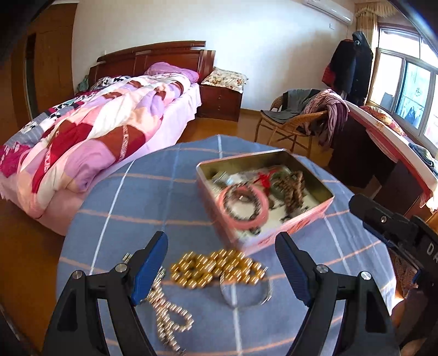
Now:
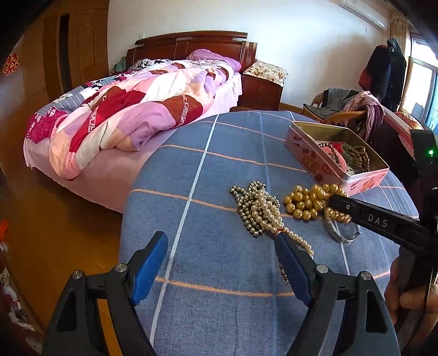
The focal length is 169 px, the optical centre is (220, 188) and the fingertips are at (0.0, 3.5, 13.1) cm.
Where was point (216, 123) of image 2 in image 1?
[126, 176]
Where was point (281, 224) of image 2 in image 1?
[157, 297]
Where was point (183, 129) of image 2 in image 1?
[97, 188]
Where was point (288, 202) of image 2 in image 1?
[172, 271]
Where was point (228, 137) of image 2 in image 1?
[134, 192]
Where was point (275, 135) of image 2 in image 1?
[188, 177]
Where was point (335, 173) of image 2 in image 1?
[229, 238]
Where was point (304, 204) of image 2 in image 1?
[191, 273]
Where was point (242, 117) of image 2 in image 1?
[156, 159]
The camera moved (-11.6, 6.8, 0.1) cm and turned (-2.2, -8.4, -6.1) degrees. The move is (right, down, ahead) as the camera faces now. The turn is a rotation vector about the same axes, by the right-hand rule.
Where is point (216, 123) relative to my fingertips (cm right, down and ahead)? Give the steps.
In image 1: (126, 176)
Lens distortion: too large to triangulate
Depth by eye ≈ 28.8 cm
Right of the camera ≈ -0.7 cm
Down from the camera ≈ -11.7 cm
From the fingertips = (right, down, depth) - fingertips = (-0.7, -11.7, 28.8) - (0.0, 3.5, 13.1) = (-0.7, -15.2, 15.7) cm
Would the fingertips close on that exact spot? no
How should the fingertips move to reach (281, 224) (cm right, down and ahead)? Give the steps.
In image 1: (157, 297)
Lens distortion: too large to triangulate
Depth by eye ≈ 15.4 cm
Right of the camera ≈ 5.8 cm
Down from the camera ≈ 3.5 cm
From the fingertips = (right, down, depth) - fingertips = (5.8, 3.5, 15.4) - (0.0, 3.5, 13.1) = (5.8, 0.0, 2.3) cm
Would the fingertips close on that exact spot? no
